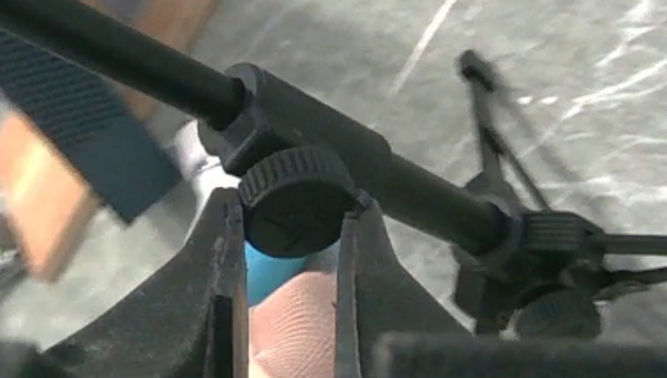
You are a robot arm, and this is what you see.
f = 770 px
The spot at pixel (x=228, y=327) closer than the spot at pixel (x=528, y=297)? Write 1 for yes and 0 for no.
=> 1
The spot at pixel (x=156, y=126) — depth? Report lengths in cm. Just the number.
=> 49.9
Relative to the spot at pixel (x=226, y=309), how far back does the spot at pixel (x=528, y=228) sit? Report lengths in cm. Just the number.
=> 11.7
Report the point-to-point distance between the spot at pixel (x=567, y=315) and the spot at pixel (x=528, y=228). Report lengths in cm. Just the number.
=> 2.4
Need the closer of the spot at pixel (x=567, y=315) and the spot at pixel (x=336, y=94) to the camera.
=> spot at pixel (x=567, y=315)
